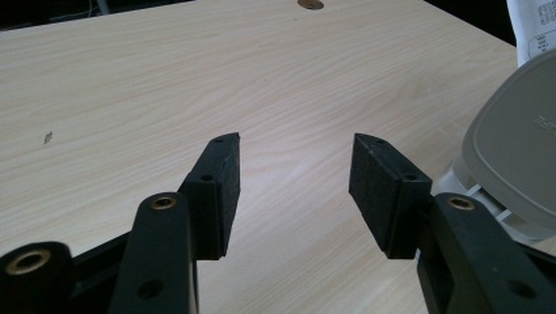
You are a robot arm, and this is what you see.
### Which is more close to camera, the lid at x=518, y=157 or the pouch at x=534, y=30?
lid

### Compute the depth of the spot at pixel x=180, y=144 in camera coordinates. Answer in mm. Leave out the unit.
278

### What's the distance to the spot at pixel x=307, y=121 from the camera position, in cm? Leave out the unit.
32.0

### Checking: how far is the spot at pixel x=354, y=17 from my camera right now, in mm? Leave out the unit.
503

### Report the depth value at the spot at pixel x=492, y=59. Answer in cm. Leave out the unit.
46.7

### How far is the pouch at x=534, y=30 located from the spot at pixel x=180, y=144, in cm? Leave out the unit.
29.1

